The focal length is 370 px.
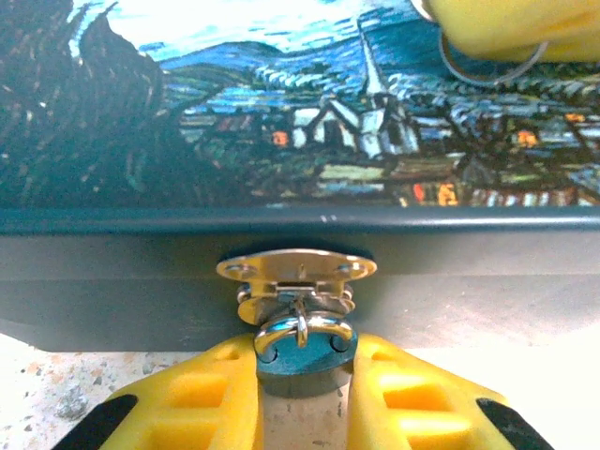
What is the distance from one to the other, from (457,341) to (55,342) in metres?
0.113

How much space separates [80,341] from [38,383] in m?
0.020

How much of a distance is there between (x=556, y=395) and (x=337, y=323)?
0.076 m

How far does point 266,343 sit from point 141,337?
1.70 inches

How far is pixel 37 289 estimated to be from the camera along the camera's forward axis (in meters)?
0.072

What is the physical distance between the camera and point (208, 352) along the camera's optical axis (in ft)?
0.259

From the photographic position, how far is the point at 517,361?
10.7 centimetres

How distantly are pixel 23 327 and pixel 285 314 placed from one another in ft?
0.224

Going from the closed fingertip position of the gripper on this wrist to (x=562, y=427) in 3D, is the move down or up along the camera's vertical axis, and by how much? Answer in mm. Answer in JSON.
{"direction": "down", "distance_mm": 21}

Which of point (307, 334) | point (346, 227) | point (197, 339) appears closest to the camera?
point (346, 227)

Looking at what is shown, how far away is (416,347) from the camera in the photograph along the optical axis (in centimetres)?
10.8

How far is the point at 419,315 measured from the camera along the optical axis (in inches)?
3.37

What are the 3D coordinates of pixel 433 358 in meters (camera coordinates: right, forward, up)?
(0.040, 0.108, -0.040)

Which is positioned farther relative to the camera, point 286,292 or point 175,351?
point 175,351

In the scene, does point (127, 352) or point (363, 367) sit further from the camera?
point (127, 352)

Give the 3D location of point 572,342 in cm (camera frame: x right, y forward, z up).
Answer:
(8.0, 10.7, -3.5)

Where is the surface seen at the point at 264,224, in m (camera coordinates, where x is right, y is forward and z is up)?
(-0.005, 0.051, 0.000)

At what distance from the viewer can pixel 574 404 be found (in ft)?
0.332

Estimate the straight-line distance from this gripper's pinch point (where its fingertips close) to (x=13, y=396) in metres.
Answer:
0.084

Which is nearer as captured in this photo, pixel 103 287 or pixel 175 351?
pixel 103 287

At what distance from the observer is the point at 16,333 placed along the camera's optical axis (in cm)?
9.3

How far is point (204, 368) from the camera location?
0.072 metres

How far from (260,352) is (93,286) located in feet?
0.118

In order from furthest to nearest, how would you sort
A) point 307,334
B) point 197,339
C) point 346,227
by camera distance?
point 197,339 → point 307,334 → point 346,227

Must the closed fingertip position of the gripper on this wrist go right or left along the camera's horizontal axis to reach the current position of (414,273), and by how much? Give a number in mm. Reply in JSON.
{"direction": "right", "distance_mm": 18}

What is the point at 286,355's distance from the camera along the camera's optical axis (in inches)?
3.10

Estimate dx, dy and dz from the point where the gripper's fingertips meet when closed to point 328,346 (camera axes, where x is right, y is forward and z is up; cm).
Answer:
(0.5, -1.3, 0.7)
